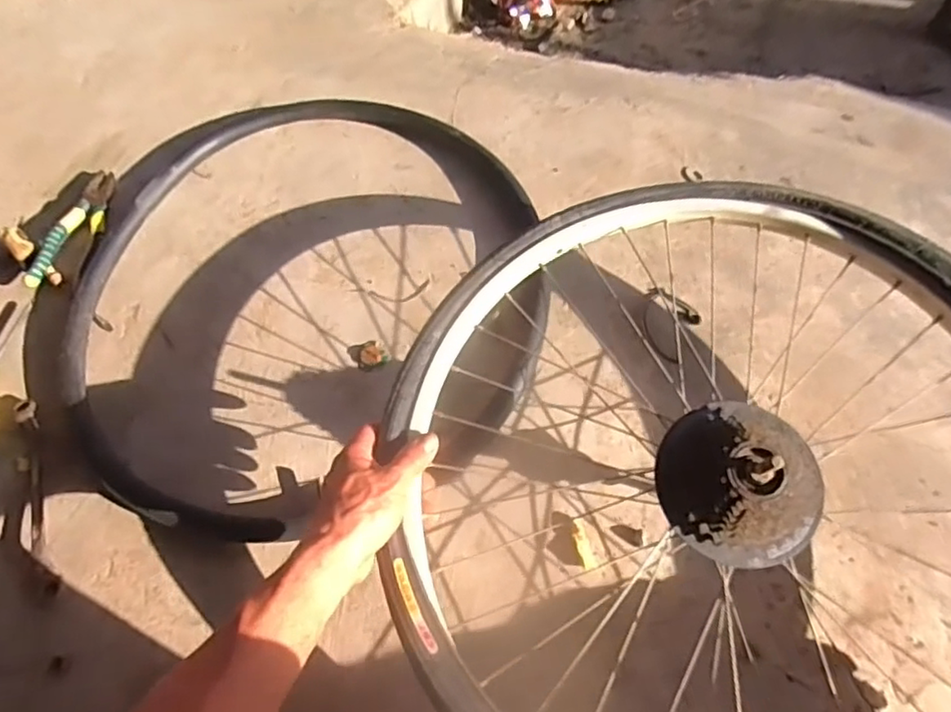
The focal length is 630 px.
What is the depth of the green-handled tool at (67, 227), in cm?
82.3
